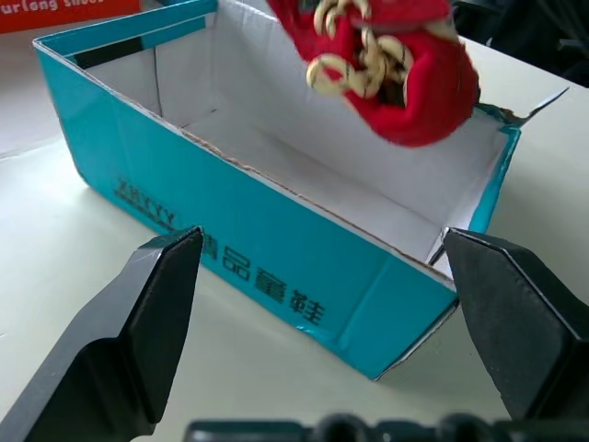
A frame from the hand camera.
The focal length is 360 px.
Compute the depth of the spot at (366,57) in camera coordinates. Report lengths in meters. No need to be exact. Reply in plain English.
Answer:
From where the picture was taken, the spot at (366,57) is about 0.15 m away.
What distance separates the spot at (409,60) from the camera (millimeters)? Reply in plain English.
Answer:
The spot at (409,60) appears at a camera distance of 144 mm.
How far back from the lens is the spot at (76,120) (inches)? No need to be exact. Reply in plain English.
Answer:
The camera sees the spot at (76,120) at a depth of 7 in.
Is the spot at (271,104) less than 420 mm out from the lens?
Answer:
yes
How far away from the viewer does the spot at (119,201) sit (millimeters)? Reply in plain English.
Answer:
From the viewpoint of this photo, the spot at (119,201) is 198 mm away.
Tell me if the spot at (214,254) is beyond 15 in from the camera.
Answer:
no
